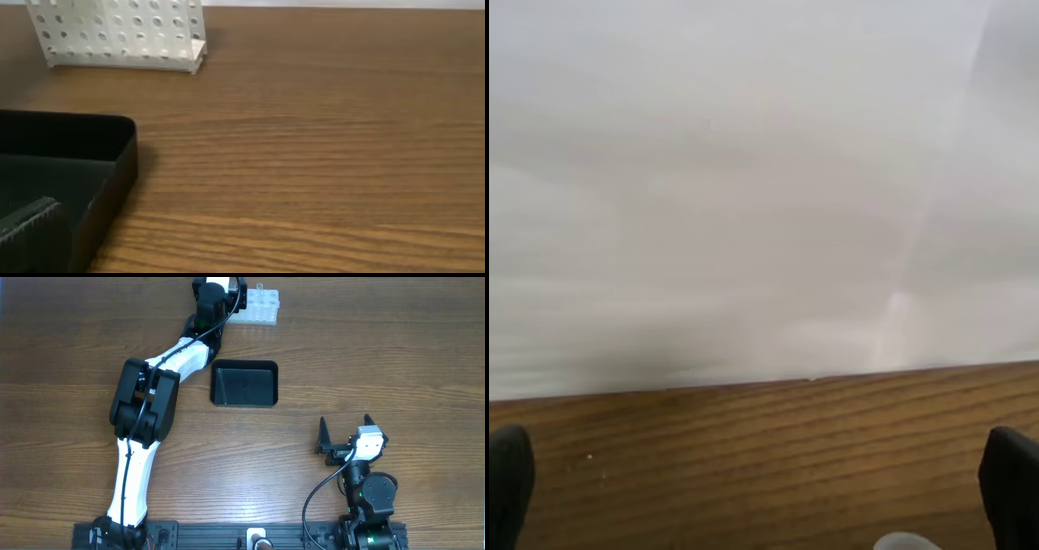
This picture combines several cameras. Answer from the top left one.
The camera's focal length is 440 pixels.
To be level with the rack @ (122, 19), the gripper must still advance 364 mm.
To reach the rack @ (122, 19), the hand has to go left.
